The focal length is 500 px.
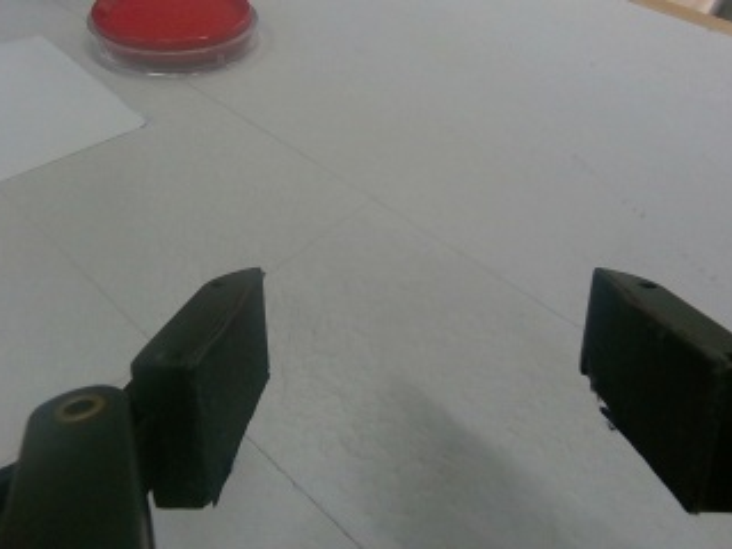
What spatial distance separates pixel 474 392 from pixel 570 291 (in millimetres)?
54

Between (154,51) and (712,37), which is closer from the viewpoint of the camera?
(154,51)

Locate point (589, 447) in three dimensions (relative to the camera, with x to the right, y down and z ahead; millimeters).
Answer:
(59, 46, 130)

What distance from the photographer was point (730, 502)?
6.8 cm

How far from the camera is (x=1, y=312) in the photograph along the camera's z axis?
0.476 ft

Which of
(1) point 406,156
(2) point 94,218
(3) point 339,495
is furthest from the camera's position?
(1) point 406,156

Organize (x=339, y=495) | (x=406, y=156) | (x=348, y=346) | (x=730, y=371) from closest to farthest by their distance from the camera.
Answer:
(x=730, y=371), (x=339, y=495), (x=348, y=346), (x=406, y=156)

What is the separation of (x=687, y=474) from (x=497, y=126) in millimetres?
185

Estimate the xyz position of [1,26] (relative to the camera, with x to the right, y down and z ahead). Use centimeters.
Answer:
(-18.3, -12.5, 25.4)

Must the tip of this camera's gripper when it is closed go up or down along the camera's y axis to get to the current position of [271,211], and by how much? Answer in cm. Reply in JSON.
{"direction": "up", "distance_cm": 2.9}

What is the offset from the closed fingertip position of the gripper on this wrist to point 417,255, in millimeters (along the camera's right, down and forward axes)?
(5, -13, 59)

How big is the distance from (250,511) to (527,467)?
0.069 m

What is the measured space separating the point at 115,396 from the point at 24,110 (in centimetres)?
19.7

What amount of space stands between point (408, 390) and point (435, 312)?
29 millimetres

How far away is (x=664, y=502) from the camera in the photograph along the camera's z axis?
0.121 meters

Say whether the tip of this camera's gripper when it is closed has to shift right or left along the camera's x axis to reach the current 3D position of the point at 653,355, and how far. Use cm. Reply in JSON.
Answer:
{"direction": "right", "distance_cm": 3.2}

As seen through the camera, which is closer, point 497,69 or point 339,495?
point 339,495

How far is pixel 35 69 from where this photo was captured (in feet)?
0.754

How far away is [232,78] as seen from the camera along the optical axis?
237 millimetres

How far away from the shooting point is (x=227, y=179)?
19.0 centimetres

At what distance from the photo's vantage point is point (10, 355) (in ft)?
0.448

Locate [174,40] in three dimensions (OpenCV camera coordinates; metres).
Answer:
(-0.087, -0.107, 0.228)

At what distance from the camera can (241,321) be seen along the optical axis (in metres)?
0.082

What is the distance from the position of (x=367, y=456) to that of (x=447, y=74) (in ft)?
0.663

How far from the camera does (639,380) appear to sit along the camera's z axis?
7.9cm

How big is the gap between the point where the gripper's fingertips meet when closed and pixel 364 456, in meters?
0.043

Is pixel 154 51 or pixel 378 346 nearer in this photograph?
pixel 378 346
